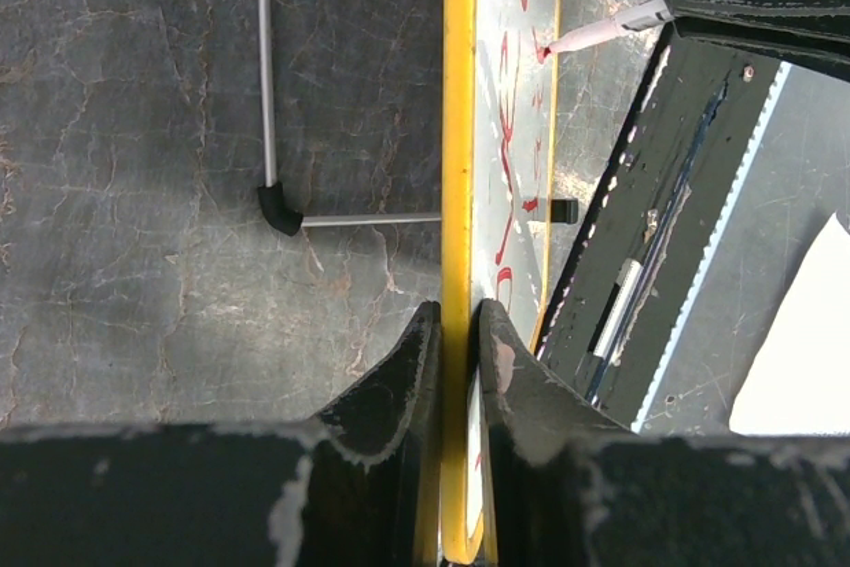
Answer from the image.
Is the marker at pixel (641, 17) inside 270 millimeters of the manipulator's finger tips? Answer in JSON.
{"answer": true}
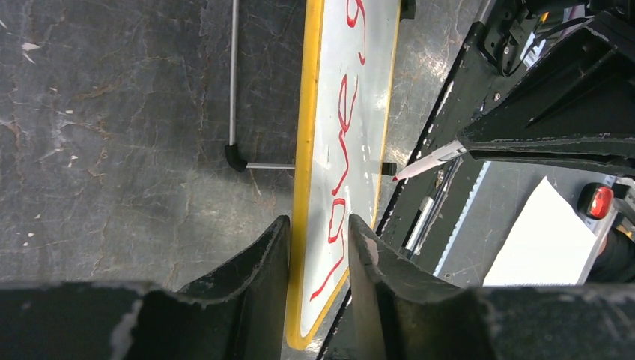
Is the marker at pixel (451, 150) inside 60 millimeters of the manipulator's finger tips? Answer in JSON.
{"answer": false}
